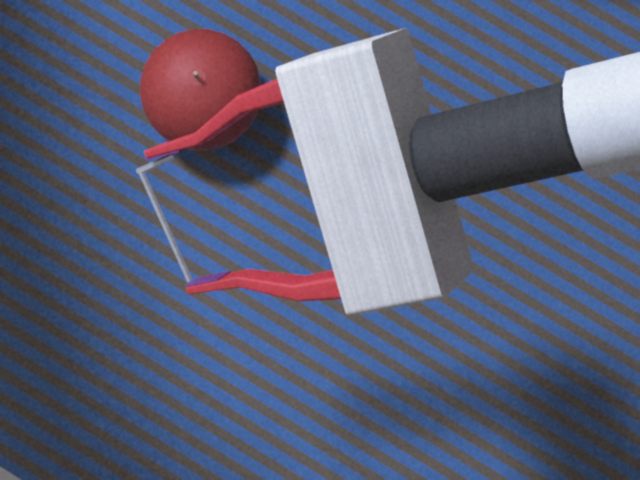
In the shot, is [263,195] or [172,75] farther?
[263,195]

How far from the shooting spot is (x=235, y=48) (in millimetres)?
957

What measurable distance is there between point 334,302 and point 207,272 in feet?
0.28

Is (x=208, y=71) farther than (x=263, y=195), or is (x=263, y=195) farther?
(x=263, y=195)

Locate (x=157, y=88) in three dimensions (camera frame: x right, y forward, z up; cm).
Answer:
(-10.0, 94.8, 9.3)

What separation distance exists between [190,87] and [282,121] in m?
0.09

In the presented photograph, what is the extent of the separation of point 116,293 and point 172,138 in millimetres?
110

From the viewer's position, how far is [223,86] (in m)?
0.94

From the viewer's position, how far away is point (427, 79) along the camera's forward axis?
39.93 inches

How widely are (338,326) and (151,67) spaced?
0.666 ft

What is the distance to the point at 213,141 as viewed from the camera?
961 mm

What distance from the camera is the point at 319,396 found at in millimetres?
988

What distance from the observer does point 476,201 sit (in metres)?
1.00

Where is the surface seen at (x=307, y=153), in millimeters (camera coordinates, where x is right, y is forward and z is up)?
(-6, 709, 40)

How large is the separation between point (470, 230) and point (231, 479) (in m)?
0.22

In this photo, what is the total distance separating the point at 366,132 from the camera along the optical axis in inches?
27.36

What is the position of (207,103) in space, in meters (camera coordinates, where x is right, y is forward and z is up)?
(-0.069, 0.942, 0.083)

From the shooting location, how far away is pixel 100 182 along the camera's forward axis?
3.295ft

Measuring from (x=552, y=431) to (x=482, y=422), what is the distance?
0.147 ft

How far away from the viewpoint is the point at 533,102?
67.5cm
